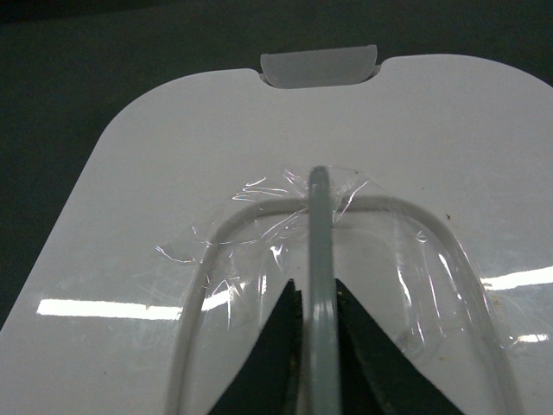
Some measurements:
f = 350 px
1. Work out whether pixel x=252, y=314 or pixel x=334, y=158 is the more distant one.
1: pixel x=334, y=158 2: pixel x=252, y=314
1
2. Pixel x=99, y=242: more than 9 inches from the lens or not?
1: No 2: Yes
1
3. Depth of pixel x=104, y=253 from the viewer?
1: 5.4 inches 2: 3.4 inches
1
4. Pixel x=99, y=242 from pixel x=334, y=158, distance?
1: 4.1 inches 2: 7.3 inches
1
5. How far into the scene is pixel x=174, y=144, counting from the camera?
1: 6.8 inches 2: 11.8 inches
1
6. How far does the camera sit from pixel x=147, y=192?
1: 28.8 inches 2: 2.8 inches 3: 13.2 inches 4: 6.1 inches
4
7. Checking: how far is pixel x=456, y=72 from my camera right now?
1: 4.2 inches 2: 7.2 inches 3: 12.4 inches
2
